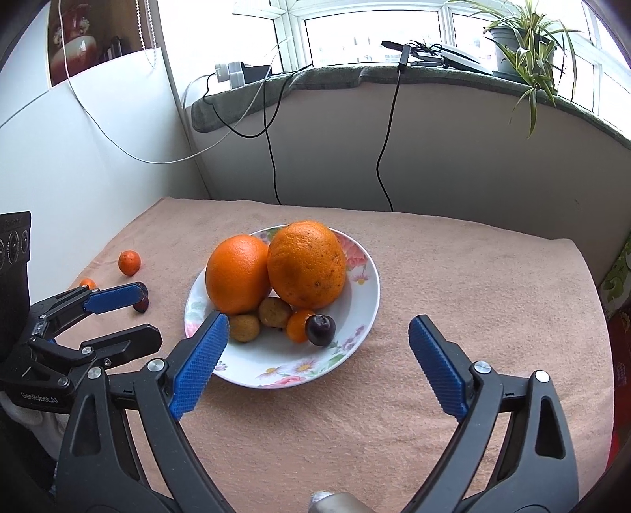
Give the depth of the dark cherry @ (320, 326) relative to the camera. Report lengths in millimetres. 167
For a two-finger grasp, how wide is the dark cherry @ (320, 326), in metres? 0.022
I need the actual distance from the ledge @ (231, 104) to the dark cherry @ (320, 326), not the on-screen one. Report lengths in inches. 19.1
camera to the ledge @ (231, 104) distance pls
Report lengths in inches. 16.9
